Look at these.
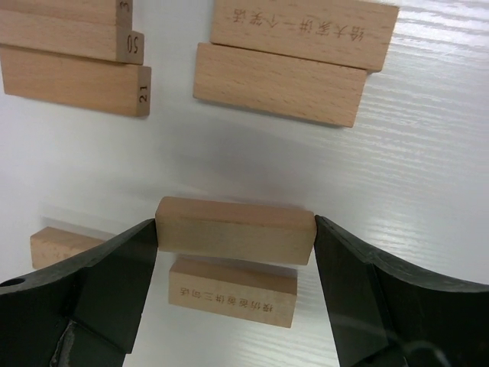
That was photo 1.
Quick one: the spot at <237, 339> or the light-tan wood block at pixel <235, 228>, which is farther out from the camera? The spot at <237, 339>
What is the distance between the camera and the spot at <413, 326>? 6.1 cm
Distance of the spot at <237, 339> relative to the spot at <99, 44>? 19.0 cm
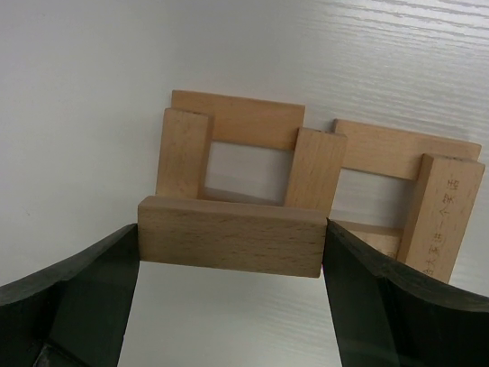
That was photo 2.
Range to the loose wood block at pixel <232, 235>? 14.0 cm
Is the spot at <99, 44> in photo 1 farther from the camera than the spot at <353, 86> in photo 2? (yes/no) No
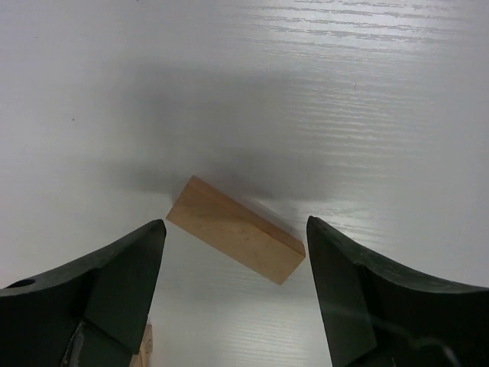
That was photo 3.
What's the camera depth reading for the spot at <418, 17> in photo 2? 18.3 cm
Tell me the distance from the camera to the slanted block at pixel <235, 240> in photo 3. 16.3 cm
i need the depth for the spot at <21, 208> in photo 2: 25.2 cm
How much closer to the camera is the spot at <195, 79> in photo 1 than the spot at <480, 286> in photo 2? 7.3 cm
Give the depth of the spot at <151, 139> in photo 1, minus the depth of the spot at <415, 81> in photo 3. 2.7 cm
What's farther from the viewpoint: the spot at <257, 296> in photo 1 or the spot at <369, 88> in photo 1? The spot at <257, 296> in photo 1
